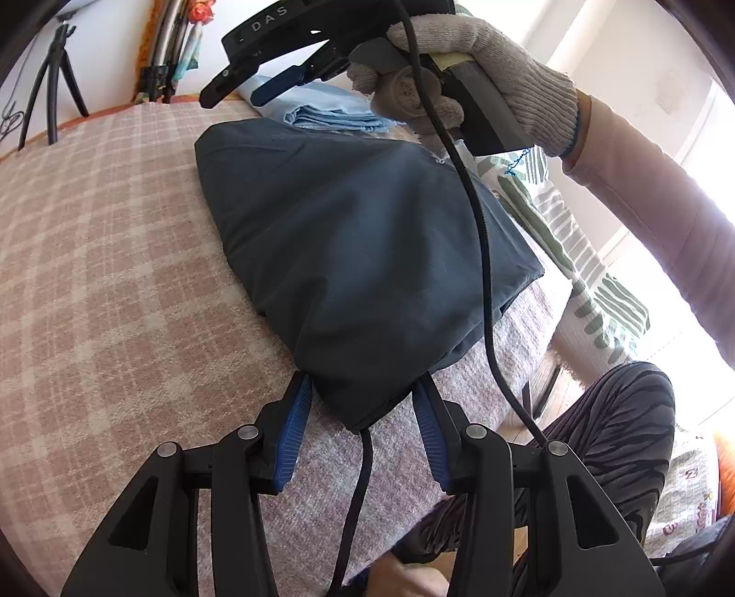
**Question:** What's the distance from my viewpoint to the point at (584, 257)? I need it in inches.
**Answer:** 28

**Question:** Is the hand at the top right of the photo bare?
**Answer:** No, it is wearing a light grey knitted glove.

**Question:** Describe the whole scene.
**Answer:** A black gripper with two jaws reaches toward a dark grey piece of fabric lying on a surface covered with a brown and cream checked cloth. Above it, a gloved hand holds another black gripper device, with a folded light blue cloth behind it. A small black tripod stands at the top left, and a bright room with striped fabric and a patterned trouser leg is visible on the right.

